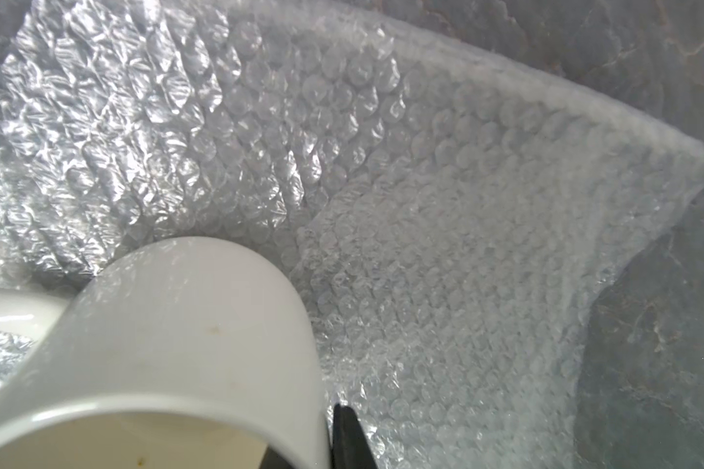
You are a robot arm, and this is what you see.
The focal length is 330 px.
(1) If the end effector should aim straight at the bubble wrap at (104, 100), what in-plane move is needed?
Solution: Left: 8.1 centimetres, then up: 7.6 centimetres
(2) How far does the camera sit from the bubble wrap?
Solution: About 12.4 centimetres
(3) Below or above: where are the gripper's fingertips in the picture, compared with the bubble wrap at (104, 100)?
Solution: Below
